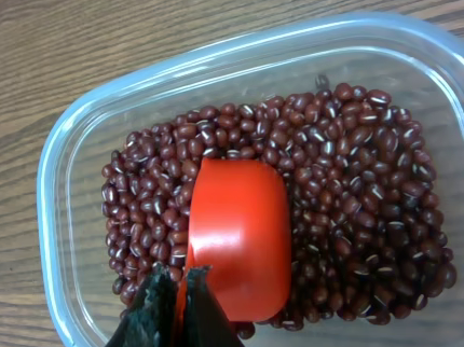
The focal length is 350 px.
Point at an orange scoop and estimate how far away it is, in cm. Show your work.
Location: (239, 238)
Edge pixels: (237, 320), (241, 161)
Apparent span = √((241 − 237)² + (320 − 161)²) = 159 px
True span ≈ 5.7 cm
Distance = focal length × true span / apparent span = 350 × 5.7 / 159 = 12.5 cm
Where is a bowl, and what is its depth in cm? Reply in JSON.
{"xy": [387, 52], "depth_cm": 10.8}
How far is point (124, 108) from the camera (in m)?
0.139
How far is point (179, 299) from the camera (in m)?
0.079
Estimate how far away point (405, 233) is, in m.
0.126
